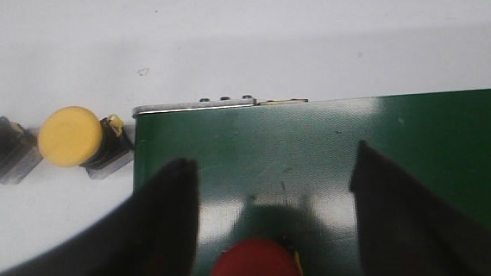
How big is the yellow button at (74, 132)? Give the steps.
Actual span ~ 3.8 cm
Endpoints: (48, 159), (93, 114)
Span in pixels = sqrt((93 - 48)**2 + (159 - 114)**2) = 64 px
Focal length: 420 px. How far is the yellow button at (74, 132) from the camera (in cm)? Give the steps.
Depth = focal length * actual span / span in pixels = 420 * 3.8 / 64 = 24.9 cm
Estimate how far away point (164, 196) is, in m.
0.094
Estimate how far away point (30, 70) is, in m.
0.354
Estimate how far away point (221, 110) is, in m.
0.269
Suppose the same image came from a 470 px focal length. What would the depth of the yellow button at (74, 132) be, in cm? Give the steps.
Depth = focal length * actual span / span in pixels = 470 * 3.8 / 64 = 27.9 cm
